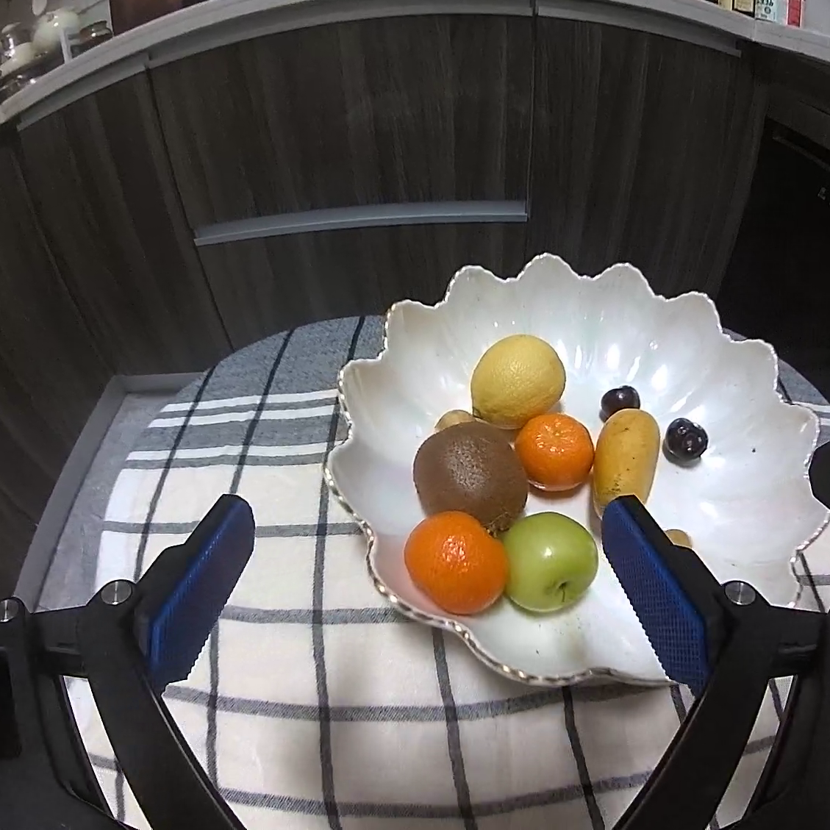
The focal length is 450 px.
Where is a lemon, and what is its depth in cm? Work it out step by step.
Pixel: (517, 381)
Endpoints: (478, 362), (558, 402)
Size in the image = √((558 - 478)² + (402 - 362)²) = 89 px
True size ≈ 5.4 cm
Distance = focal length · true size / size in the image = 450 · 5.4 / 89 = 27.3 cm
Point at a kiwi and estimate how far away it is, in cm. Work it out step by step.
Pixel: (471, 476)
Endpoints: (414, 456), (528, 488)
Size in the image = √((528 - 414)² + (488 - 456)²) = 118 px
True size ≈ 6.0 cm
Distance = focal length · true size / size in the image = 450 · 6.0 / 118 = 22.9 cm
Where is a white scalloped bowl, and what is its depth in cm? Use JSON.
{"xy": [692, 328], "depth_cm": 28.5}
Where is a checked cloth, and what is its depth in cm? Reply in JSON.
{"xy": [315, 684], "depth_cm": 18.3}
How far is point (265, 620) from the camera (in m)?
0.208
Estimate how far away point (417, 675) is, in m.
0.189
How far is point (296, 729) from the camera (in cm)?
16.4
